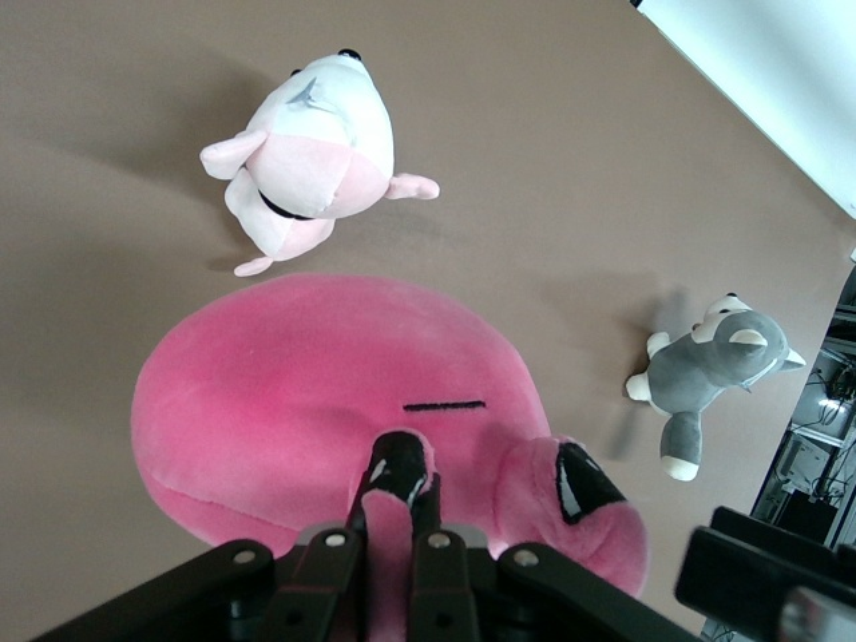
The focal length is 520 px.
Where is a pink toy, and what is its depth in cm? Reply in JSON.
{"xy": [265, 397], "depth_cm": 17.5}
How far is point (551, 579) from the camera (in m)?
0.102
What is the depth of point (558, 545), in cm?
14.0
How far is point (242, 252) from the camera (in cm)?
46.8
